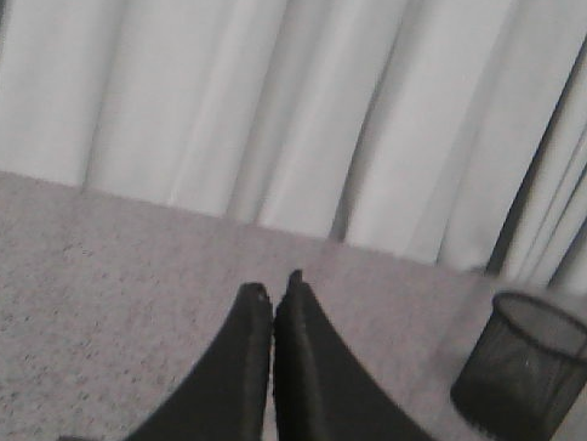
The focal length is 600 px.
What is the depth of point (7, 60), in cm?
54.8
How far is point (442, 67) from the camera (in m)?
0.662
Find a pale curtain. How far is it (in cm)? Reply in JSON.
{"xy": [254, 58], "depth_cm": 59.8}
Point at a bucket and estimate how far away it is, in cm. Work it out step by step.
Pixel: (528, 371)
Edge pixels: (482, 431), (562, 310)
Apparent size = √((562 − 482)² + (431 − 310)²) = 145 px
True size ≈ 12.0 cm
Distance = focal length × true size ÷ apparent size = 600 × 12.0 ÷ 145 = 49.7 cm
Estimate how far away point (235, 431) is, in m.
0.067
